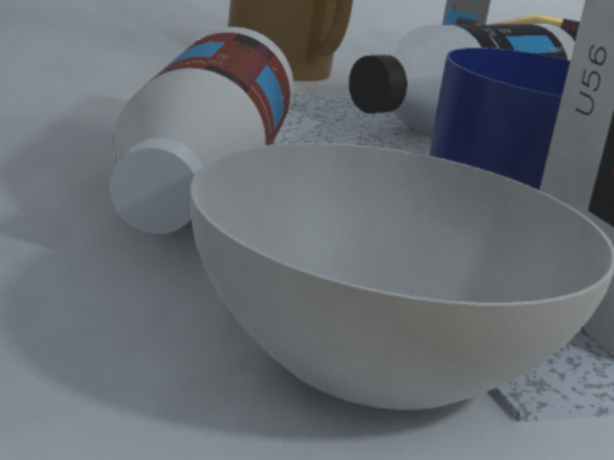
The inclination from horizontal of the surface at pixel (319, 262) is 47°.
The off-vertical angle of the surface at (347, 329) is 17°.
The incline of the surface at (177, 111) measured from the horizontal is 25°.
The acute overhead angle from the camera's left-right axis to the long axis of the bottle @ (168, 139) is 84°.
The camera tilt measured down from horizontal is 21°.
